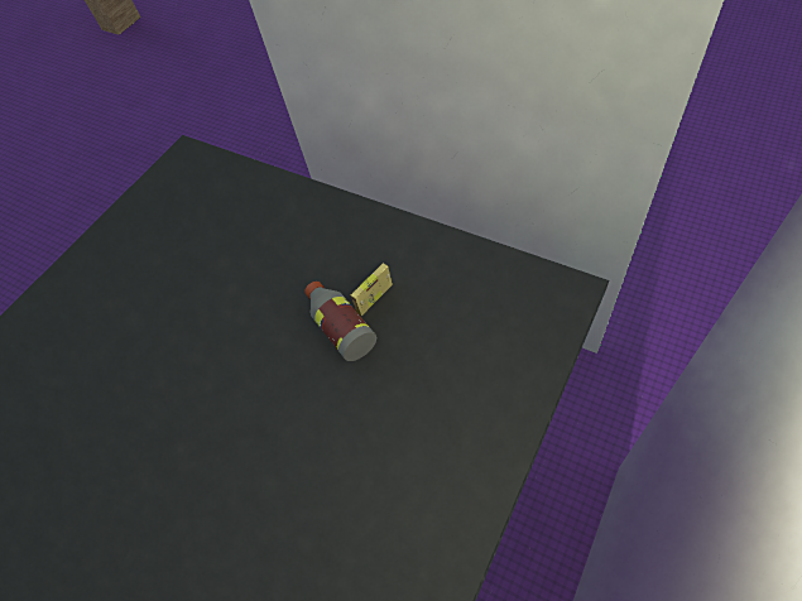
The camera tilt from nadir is 33 deg.
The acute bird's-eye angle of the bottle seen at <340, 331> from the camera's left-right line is 54 deg.
